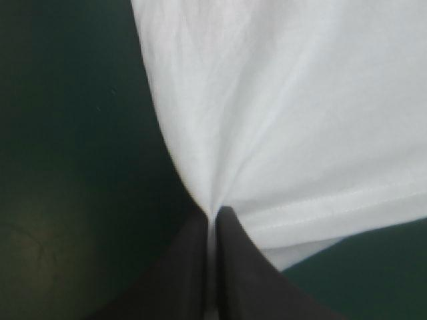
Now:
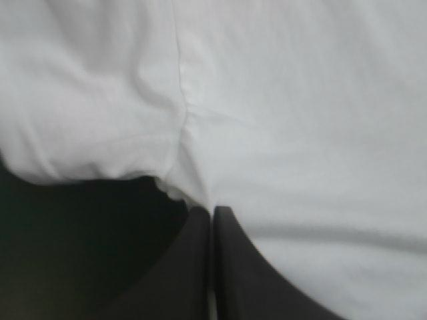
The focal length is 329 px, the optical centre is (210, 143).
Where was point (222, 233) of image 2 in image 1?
on the gripper
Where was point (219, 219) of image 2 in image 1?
on the gripper
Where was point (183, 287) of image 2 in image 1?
on the gripper
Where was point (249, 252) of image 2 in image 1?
on the gripper
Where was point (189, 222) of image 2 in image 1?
on the gripper
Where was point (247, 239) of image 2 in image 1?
on the gripper
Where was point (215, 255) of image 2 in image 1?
on the gripper
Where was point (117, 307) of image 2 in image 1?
on the gripper
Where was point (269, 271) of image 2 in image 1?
on the gripper
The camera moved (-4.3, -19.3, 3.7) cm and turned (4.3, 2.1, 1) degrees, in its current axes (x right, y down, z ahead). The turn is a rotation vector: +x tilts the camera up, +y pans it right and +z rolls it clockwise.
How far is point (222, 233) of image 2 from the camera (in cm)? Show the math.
Match in image 1: it moves with the camera, so can't triangulate
Estimated depth: about 9.4 cm
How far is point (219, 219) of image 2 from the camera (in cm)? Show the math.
Match in image 1: it moves with the camera, so can't triangulate
Estimated depth: about 10.4 cm
